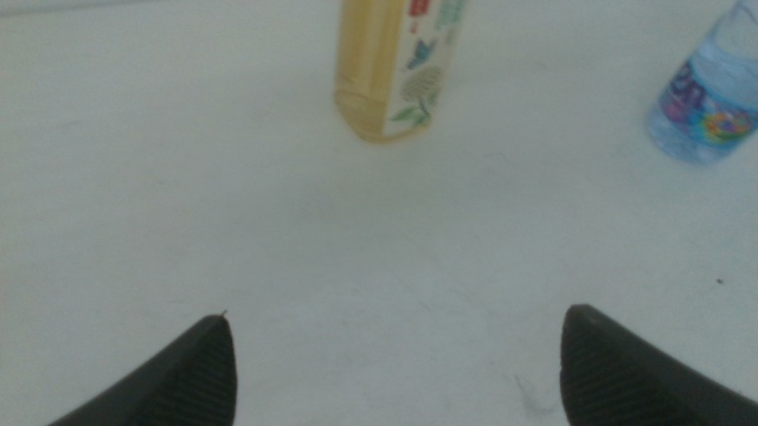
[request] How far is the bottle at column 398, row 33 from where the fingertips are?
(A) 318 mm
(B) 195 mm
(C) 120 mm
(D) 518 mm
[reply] B
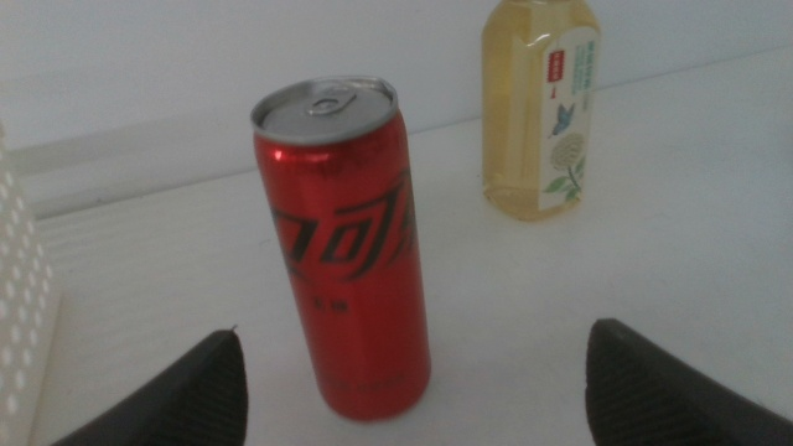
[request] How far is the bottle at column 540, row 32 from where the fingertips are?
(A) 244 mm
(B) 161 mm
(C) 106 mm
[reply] A
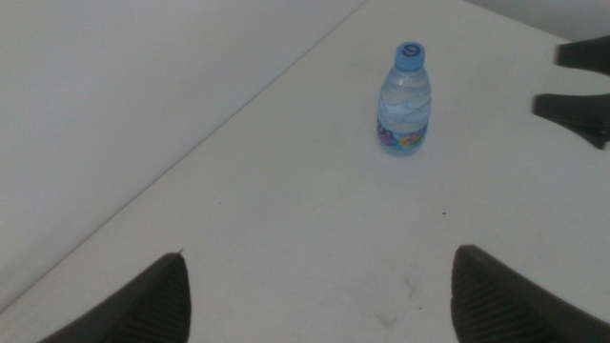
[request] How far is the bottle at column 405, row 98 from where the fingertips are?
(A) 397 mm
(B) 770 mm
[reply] A
